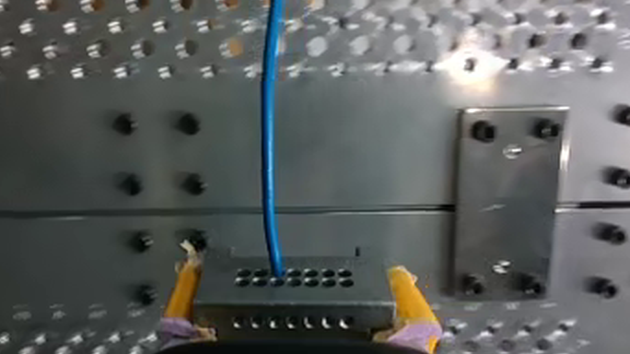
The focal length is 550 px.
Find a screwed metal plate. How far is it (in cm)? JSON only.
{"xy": [509, 198], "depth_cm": 27.4}
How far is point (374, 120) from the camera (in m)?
0.266
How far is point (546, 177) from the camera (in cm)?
27.0
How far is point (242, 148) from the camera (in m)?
0.269
